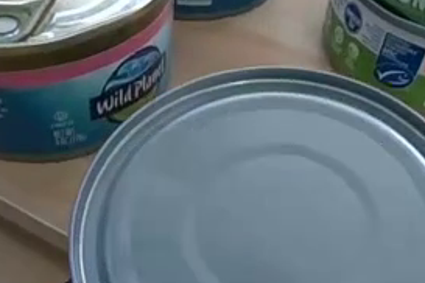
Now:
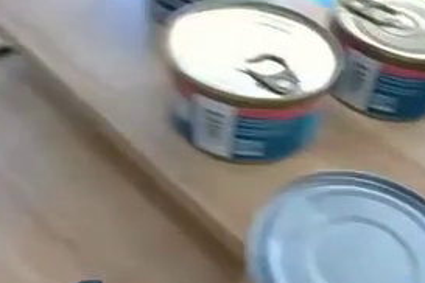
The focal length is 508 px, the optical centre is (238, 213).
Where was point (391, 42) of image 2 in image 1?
out of view
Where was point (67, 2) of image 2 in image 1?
out of view
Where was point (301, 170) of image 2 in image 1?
hidden
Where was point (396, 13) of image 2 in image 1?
out of view
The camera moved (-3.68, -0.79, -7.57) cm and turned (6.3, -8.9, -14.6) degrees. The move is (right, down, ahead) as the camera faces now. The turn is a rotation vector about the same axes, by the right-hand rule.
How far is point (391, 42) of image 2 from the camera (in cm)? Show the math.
In image 1: out of view, so can't triangulate
Depth by eye ≈ 26.5 cm
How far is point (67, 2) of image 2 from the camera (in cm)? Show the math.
In image 1: out of view, so can't triangulate
Depth by eye ≈ 33.6 cm
